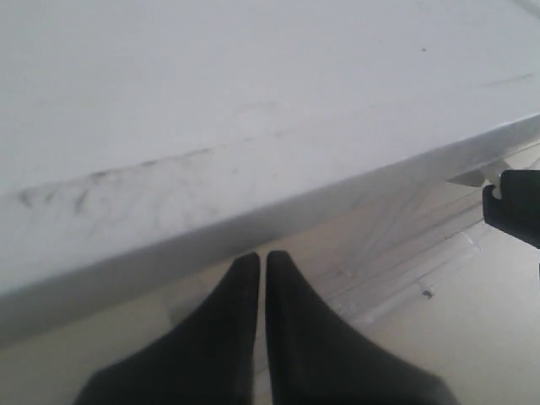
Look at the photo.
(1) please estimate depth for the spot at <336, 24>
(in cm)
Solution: 16.6 cm.
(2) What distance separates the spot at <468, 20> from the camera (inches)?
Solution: 8.1 in.
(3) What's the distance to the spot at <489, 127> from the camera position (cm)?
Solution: 12.9 cm.
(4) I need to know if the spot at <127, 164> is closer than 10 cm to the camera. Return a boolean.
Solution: True
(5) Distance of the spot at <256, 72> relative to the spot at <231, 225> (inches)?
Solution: 2.3 in.
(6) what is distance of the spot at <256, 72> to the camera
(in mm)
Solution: 125 mm.
